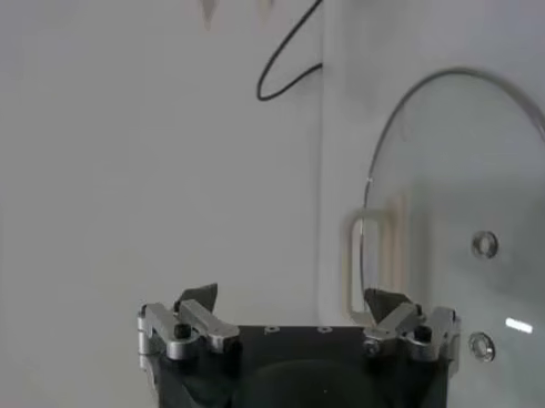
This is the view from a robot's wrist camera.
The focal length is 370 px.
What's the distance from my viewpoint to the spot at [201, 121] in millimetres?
Approximately 658 millimeters.
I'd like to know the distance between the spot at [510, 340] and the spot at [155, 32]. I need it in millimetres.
Approximately 677 millimeters.
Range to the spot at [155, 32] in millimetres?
Approximately 646 millimeters.
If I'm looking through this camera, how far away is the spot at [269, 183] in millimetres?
Approximately 671 millimeters.
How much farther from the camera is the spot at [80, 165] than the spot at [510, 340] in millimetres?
Approximately 445 millimeters.
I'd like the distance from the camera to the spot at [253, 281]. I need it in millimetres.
Approximately 674 millimeters.
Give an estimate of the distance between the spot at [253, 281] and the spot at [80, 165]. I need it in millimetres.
Approximately 370 millimeters.
